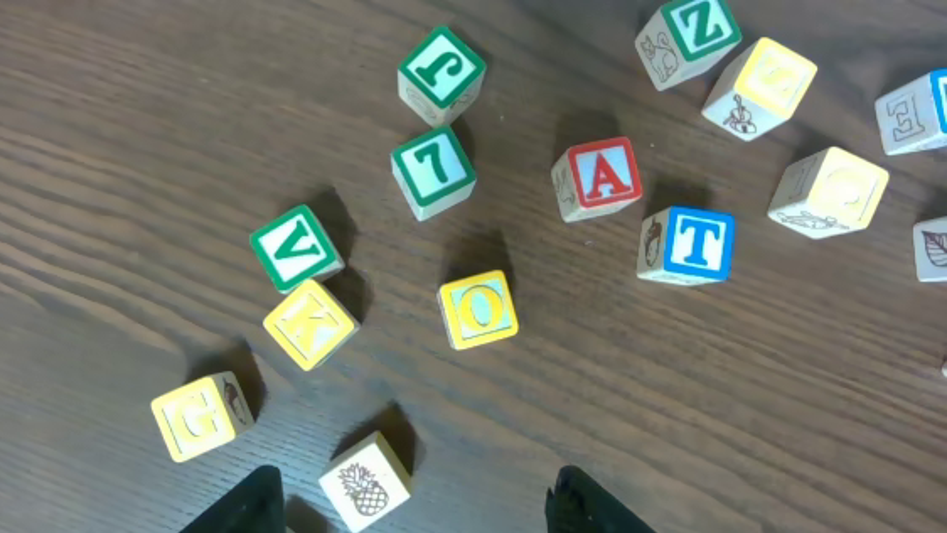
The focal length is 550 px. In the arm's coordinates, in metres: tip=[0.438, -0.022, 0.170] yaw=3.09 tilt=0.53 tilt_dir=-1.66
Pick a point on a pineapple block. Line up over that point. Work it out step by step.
Pineapple block: at (364, 481)
Where the gripper would land: (400, 400)
Error right in the picture ≈ -0.015 m
Error up in the picture ≈ -0.033 m
Picture right, in the arm's axes = (cos(yaw), sin(yaw)) = (cos(3.09), sin(3.09)) = (-0.999, 0.052)
Picture up, in the arm's axes = (-sin(yaw), cos(yaw)) = (-0.052, -0.999)
Move = error right × picture right + error up × picture up = -0.015 × (-0.999, 0.052) + (-0.033) × (-0.052, -0.999) = (0.017, 0.032) m
Goal = tip + move = (0.438, -0.022) + (0.017, 0.032) = (0.455, 0.010) m
Distance to move = √(0.017² + 0.032²) = 0.036 m
Lined up before the move (within 0.02 m)? 0.036 ≥ 0.02, so no
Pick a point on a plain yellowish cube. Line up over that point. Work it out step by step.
Plain yellowish cube: at (203, 415)
Where the gripper would land: (400, 400)
Error right in the picture ≈ -0.087 m
Error up in the picture ≈ -0.005 m
Picture right, in the arm's axes = (cos(yaw), sin(yaw)) = (cos(3.09), sin(3.09)) = (-0.999, 0.052)
Picture up, in the arm's axes = (-sin(yaw), cos(yaw)) = (-0.052, -0.999)
Move = error right × picture right + error up × picture up = -0.087 × (-0.999, 0.052) + (-0.005) × (-0.052, -0.999) = (0.087, 0.000) m
Goal = tip + move = (0.438, -0.022) + (0.087, 0.000) = (0.525, -0.022) m
Distance to move = √(0.087² + 0.000²) = 0.087 m
Lined up before the move (within 0.02 m)? 0.087 ≥ 0.02, so no
